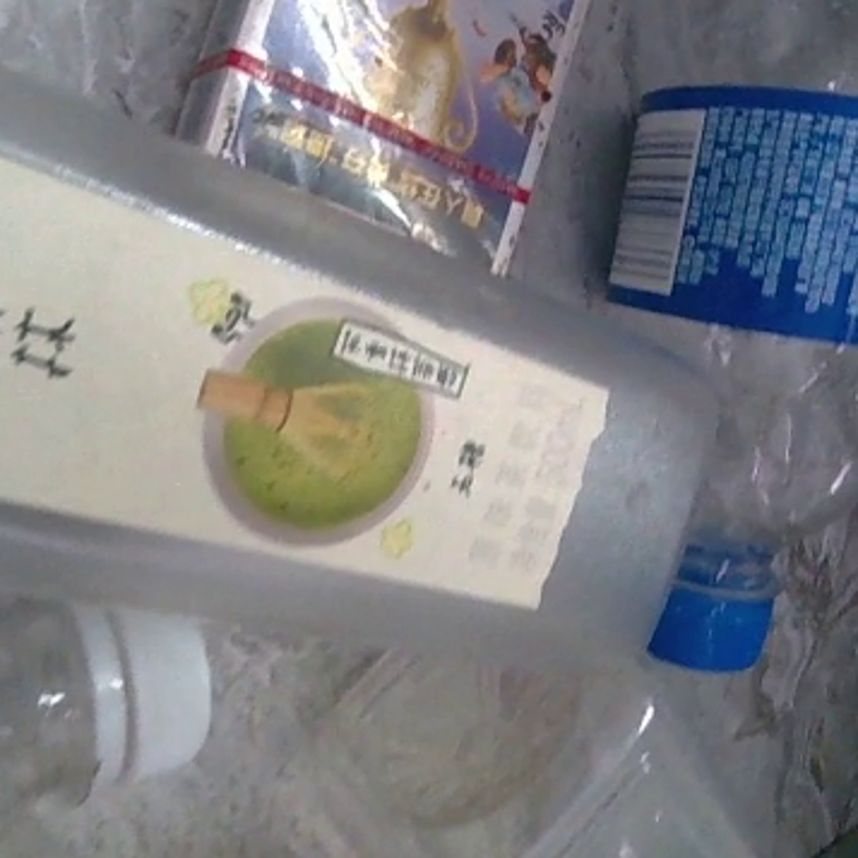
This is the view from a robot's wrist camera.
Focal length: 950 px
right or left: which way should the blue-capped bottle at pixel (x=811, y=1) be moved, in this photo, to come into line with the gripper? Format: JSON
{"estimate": "left"}

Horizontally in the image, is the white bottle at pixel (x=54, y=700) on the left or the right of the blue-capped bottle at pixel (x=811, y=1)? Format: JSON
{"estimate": "left"}

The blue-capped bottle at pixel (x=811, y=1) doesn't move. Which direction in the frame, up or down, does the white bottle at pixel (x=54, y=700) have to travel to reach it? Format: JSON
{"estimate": "up"}

